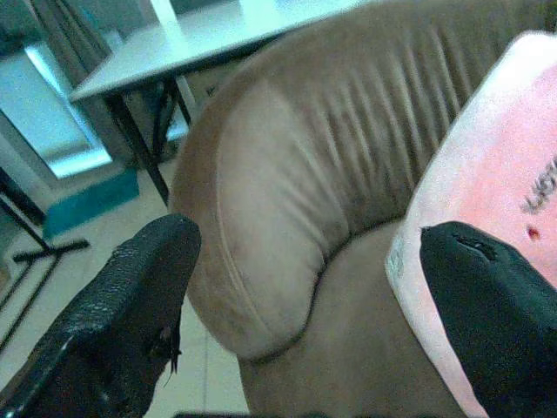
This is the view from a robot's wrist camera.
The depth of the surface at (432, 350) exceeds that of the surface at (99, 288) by 35.2 centimetres.
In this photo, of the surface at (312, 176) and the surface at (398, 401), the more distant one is the surface at (312, 176).
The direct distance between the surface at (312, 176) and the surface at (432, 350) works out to 30.8 centimetres.
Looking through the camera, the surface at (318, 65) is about 60.0 centimetres away.
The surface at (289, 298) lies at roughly 52.5 centimetres from the camera.
